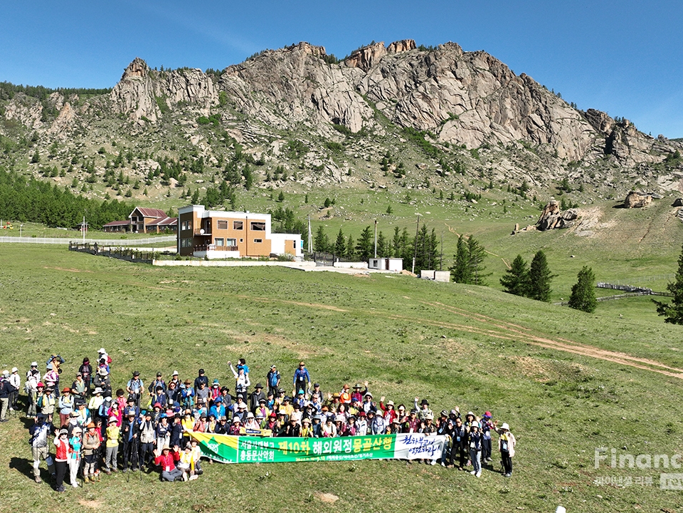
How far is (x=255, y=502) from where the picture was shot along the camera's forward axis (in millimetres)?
13983

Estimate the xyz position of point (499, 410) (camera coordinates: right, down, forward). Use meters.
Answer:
(7.79, 7.68, 23.97)

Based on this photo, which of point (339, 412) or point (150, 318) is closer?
point (339, 412)

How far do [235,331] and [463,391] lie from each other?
53.4 feet

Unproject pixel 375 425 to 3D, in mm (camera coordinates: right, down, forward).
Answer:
(1277, 6657, 18489)

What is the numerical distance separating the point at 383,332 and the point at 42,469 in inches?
1030

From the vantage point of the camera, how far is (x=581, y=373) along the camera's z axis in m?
30.9

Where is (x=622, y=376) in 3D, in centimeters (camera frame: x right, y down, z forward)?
(1749, 756, 3099)

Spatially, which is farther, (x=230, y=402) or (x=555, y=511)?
(x=230, y=402)

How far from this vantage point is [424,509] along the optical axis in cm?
1472

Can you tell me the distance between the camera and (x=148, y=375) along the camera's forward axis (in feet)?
76.7

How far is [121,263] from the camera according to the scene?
66565 mm

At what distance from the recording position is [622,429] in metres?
22.9

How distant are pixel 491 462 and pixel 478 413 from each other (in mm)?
4496

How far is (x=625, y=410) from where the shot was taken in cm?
2533

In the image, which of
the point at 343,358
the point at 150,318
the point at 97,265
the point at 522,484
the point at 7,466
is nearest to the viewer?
the point at 7,466

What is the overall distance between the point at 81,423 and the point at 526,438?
17901 millimetres

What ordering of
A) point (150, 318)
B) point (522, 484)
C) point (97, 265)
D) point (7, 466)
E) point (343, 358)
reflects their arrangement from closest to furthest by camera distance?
point (7, 466) → point (522, 484) → point (343, 358) → point (150, 318) → point (97, 265)

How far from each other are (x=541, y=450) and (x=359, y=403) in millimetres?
7699

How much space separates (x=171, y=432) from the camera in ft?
50.8

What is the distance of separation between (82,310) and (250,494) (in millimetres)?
27828

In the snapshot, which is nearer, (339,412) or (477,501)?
(477,501)

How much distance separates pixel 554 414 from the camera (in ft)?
79.5
